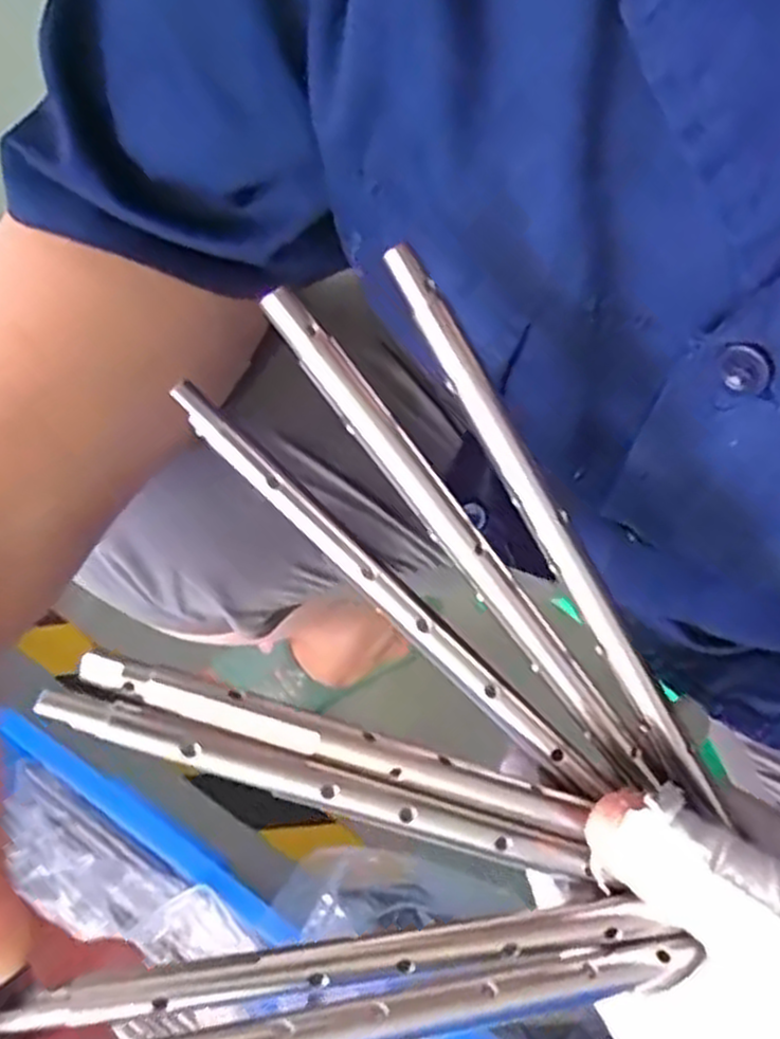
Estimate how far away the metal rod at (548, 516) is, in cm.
20.1
